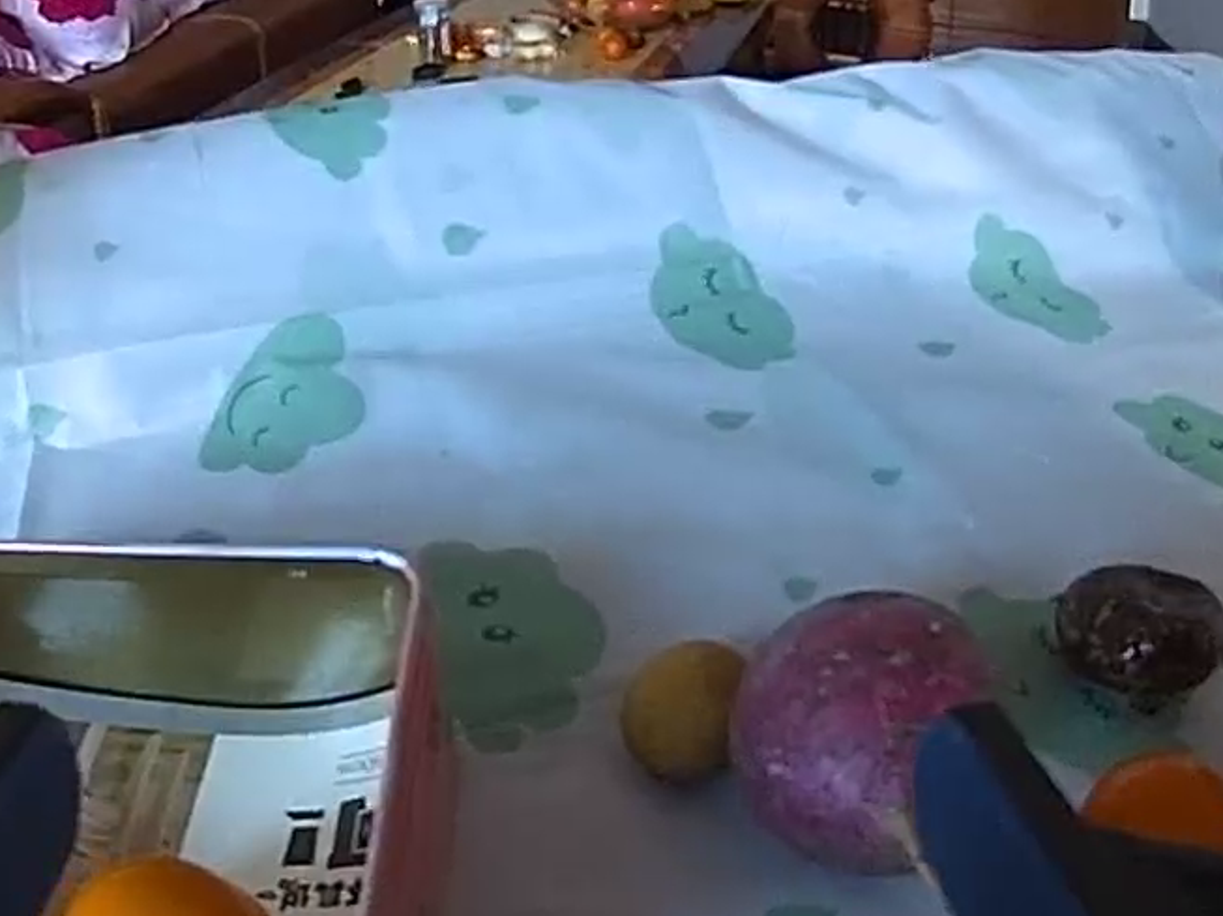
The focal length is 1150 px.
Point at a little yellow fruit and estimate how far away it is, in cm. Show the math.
Location: (684, 709)
Edges: (664, 783), (689, 641)
Size in pixels = √((689 − 664)² + (783 − 641)²) = 144 px
Physical size ≈ 2.8 cm
Distance = focal length × physical size / size in pixels = 1150 × 2.8 / 144 = 22.4 cm
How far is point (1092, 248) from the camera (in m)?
0.396
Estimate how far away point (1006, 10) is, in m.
3.853
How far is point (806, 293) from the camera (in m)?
0.385
